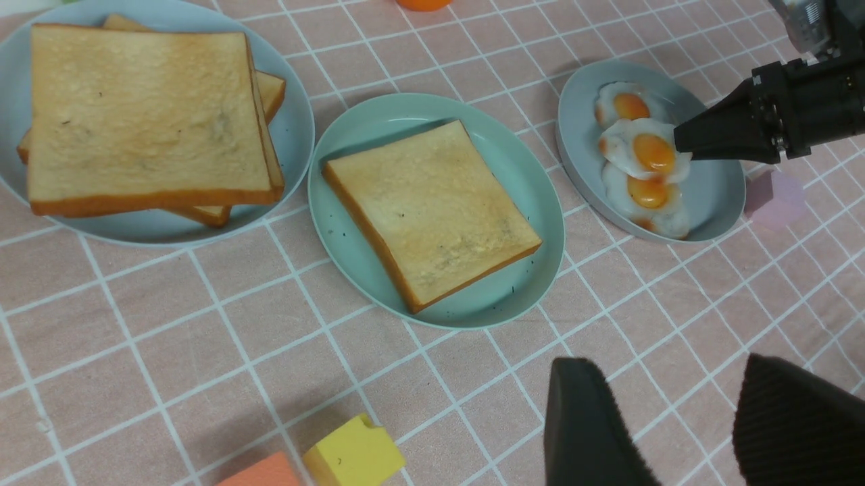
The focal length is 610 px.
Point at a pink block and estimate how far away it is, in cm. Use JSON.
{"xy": [776, 208], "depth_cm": 53.6}
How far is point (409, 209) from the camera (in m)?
0.406
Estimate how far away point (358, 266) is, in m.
0.393
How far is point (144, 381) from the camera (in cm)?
32.2
